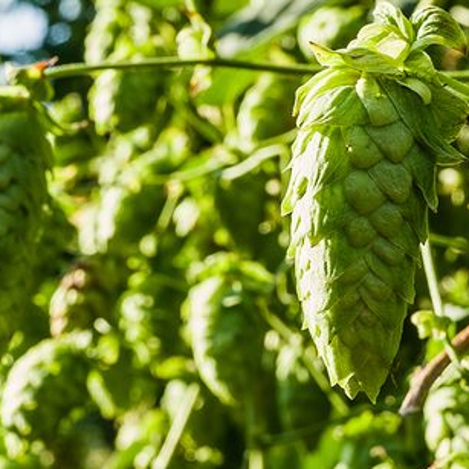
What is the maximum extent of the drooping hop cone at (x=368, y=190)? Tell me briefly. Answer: Probably 4.8 centimeters.
